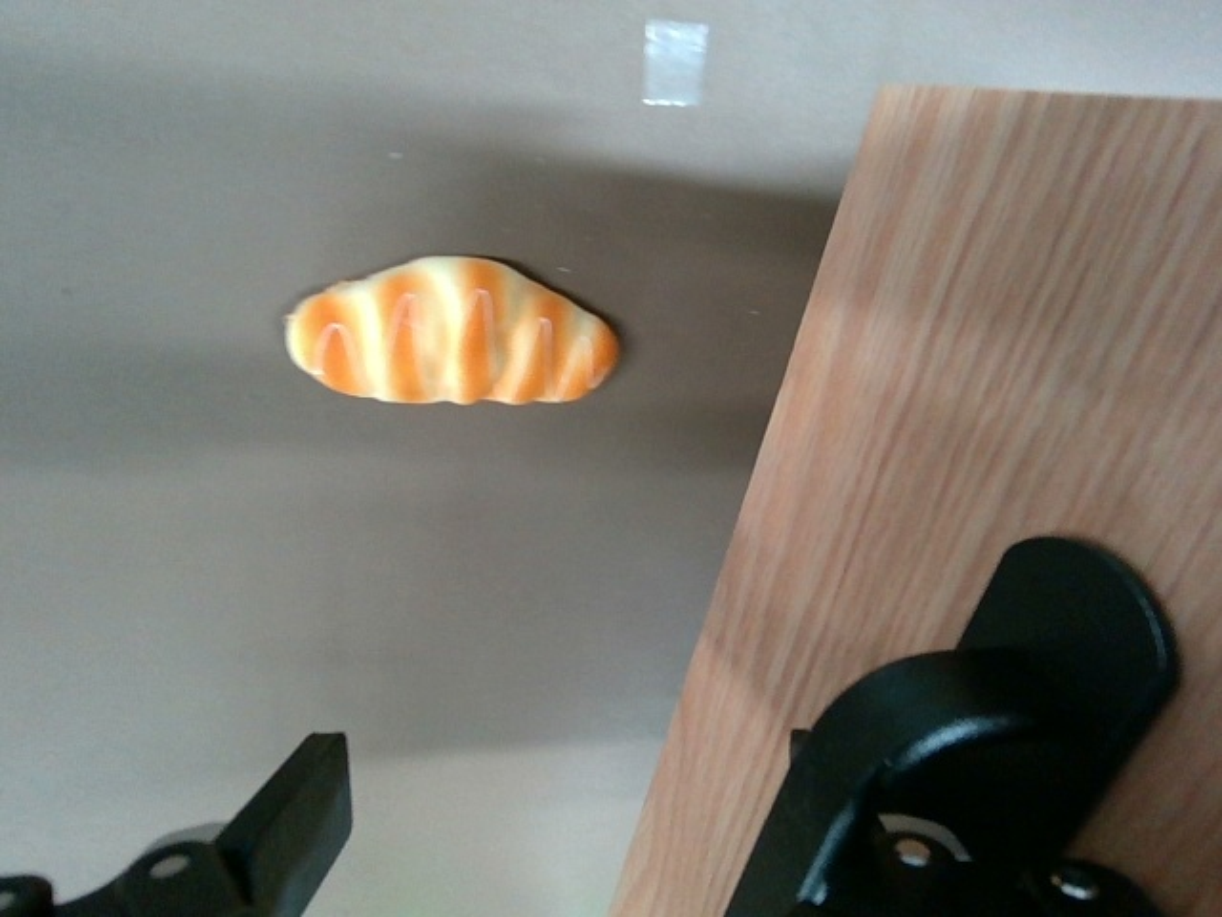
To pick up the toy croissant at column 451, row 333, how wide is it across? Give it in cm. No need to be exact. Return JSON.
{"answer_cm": 6}
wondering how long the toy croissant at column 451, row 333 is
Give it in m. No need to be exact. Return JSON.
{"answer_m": 0.13}
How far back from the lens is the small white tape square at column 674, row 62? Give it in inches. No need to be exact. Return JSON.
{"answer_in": 12}
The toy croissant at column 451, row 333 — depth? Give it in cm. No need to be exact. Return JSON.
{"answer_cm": 29}
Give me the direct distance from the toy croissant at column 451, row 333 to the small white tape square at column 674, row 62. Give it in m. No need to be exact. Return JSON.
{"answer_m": 0.14}
